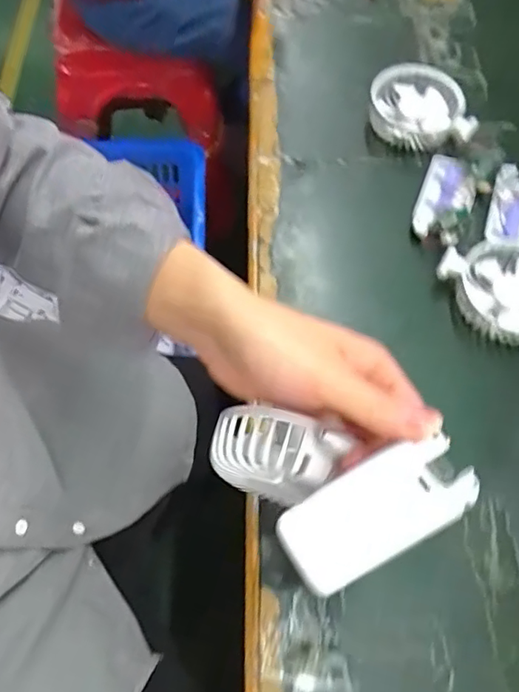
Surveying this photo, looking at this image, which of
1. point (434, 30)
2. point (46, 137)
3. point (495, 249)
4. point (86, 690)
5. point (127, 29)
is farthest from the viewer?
point (127, 29)

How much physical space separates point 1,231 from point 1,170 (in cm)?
4.2

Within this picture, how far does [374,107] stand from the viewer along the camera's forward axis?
55.7 centimetres

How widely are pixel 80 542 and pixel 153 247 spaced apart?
296 mm

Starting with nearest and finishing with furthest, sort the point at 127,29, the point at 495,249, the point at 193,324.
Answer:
the point at 193,324, the point at 495,249, the point at 127,29

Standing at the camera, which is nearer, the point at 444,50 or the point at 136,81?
the point at 444,50

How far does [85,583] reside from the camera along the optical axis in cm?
47.2

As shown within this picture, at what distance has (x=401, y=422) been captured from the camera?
274mm

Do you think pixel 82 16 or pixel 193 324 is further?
pixel 82 16

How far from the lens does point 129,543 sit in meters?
0.551

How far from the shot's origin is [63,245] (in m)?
0.342

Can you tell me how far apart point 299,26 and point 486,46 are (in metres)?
0.244

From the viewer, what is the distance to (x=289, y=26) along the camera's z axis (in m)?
0.666

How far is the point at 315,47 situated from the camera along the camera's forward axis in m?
0.679

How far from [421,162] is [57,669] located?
23.03 inches

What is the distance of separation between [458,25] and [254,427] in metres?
0.572

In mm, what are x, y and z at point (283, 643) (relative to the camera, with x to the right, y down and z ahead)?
(16, 204, 374)

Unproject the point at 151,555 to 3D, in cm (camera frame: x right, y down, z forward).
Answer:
(-11.8, 22.9, 58.9)

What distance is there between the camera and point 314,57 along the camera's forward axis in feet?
2.224

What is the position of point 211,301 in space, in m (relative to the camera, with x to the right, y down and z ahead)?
(-0.026, -0.024, 0.298)

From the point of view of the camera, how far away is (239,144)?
111.1 cm

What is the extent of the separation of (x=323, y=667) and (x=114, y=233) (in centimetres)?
31.5

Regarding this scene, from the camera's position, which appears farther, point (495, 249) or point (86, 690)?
point (495, 249)
